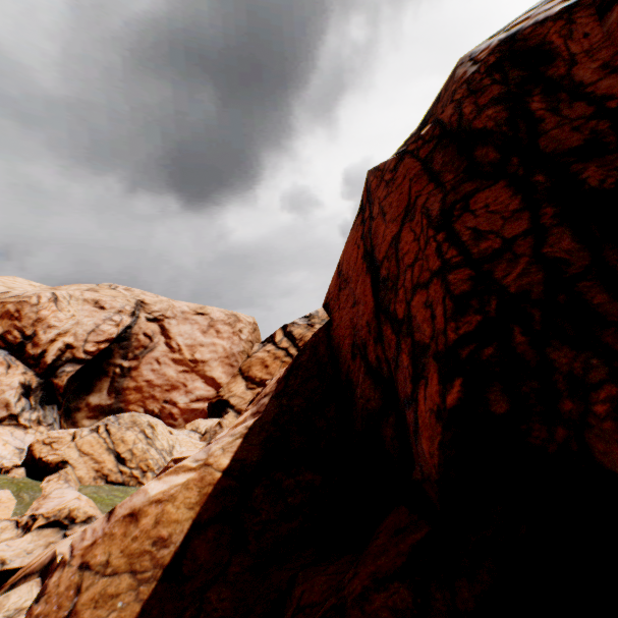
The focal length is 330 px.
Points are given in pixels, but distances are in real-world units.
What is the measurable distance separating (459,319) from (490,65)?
7091 millimetres

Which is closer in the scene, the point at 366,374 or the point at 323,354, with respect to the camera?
the point at 366,374

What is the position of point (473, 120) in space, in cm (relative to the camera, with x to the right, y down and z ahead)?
(383, -436, 759)

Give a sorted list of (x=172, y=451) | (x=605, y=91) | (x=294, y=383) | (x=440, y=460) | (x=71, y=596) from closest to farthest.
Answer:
1. (x=440, y=460)
2. (x=605, y=91)
3. (x=71, y=596)
4. (x=294, y=383)
5. (x=172, y=451)

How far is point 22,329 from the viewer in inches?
1183

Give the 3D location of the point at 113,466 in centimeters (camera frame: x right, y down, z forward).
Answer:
(-1305, 1055, 2166)

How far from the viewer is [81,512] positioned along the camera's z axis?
15454 millimetres

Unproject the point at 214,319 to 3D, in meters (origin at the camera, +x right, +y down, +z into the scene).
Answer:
(-12.29, 1.34, 42.32)

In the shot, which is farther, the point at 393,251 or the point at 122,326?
the point at 122,326

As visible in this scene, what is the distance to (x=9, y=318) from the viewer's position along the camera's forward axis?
29962 mm

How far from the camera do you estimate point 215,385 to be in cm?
3807

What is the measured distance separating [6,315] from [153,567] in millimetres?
33293

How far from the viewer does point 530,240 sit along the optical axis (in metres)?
5.49

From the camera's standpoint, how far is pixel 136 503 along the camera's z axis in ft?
29.4

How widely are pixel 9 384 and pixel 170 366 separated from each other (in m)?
13.5

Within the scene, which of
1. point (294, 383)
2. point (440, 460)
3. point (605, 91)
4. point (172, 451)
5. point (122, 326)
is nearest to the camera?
point (440, 460)

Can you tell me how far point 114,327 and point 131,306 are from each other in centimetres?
357

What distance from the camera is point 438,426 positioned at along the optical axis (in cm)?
554

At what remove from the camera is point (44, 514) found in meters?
15.3

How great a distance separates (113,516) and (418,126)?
1647 cm

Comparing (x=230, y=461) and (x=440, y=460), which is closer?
(x=440, y=460)

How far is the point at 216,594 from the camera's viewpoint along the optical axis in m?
7.32

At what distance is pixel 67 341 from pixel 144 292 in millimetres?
12201
